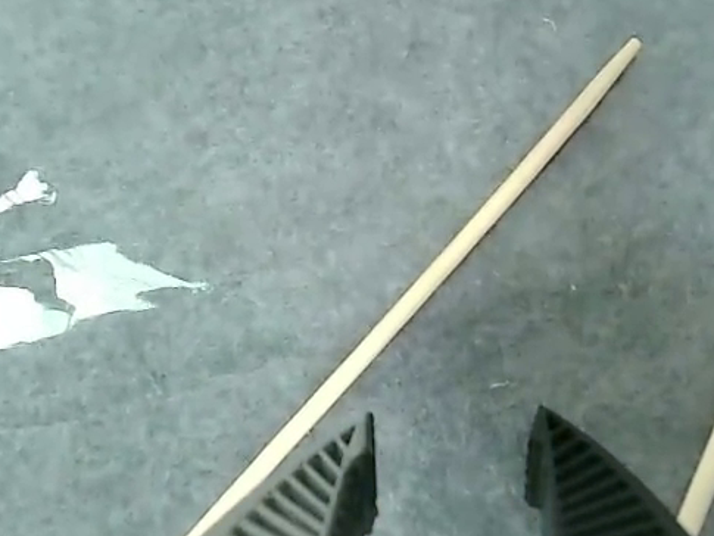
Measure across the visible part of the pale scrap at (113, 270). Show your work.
Actual size ≈ 1.7 cm
Edges: (108, 242), (121, 310)
Size in the image = sqrt((121 - 108)^2 + (310 - 242)^2) = 69 px
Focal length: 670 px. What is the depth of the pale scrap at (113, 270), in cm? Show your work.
Depth = focal length * actual size / size in the image = 670 * 1.7 / 69 = 16.5 cm
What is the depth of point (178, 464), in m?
0.161
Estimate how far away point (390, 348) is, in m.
0.160
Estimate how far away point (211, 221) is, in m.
0.161
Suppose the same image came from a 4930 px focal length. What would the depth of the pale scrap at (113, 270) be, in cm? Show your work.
Depth = focal length * actual size / size in the image = 4930 * 1.7 / 69 = 121.5 cm
